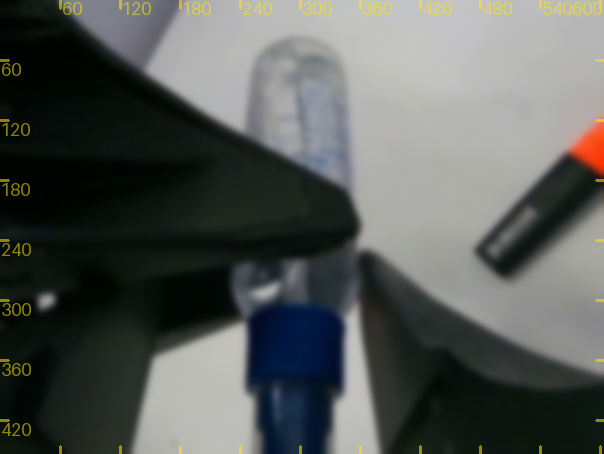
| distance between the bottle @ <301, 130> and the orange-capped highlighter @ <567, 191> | 195 millimetres |
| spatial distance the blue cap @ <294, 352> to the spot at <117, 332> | 36 millimetres |
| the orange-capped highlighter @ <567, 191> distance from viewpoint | 285 millimetres |
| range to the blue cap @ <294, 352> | 112 millimetres |
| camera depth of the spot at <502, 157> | 335 millimetres |
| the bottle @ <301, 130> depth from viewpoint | 147 millimetres |
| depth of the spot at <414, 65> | 415 millimetres |
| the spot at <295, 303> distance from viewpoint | 119 millimetres |
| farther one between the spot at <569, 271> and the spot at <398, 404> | the spot at <569, 271> |
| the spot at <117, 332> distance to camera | 108 millimetres |
